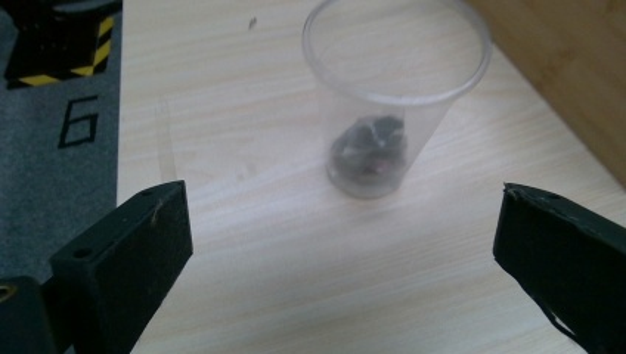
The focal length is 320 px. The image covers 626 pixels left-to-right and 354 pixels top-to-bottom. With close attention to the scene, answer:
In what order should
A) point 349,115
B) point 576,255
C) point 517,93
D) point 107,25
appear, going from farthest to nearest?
1. point 107,25
2. point 517,93
3. point 349,115
4. point 576,255

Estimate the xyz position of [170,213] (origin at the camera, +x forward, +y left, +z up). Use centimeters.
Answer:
(8.1, 3.6, -0.9)

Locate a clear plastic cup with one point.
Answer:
[384, 111]

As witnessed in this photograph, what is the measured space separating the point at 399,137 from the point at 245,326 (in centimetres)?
11.7

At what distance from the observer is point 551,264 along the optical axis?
73mm

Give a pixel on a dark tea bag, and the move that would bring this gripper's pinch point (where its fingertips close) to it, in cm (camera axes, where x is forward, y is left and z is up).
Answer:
(369, 151), offset (3.2, -1.6, 1.8)

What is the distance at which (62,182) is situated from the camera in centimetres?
93.4

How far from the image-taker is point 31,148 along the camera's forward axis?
1.001 meters

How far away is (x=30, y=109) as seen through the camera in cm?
108.2

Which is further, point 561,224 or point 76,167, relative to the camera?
point 76,167

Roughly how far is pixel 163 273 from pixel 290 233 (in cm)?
10.7

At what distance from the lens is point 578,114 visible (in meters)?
0.204

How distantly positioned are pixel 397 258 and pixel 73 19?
1.610 meters

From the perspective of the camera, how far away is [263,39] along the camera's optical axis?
0.876ft

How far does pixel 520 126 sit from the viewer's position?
0.214 m

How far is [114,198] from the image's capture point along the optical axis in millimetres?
904

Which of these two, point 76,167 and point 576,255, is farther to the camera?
point 76,167

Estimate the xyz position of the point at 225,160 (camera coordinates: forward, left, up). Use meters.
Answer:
(0.207, 0.056, 0.011)

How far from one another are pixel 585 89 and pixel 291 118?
185 mm
